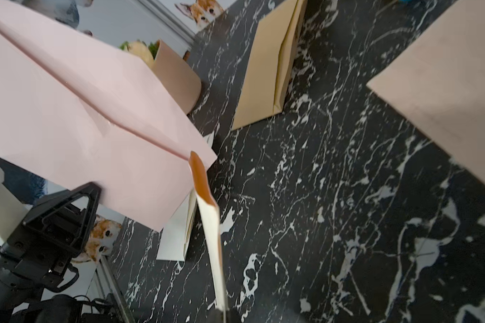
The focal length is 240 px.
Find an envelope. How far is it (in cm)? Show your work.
Pixel: (63, 104)
Opposite edges: (51, 180), (114, 47)
Span in pixels = √((114 − 51)² + (180 − 47)²) = 147 px
Real span ≈ 14.3 cm
Depth = focal length × real span ÷ span in pixels = 240 × 14.3 ÷ 147 = 23.3 cm
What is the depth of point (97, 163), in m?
0.247
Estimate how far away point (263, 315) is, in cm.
23.7
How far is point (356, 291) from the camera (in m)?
0.182
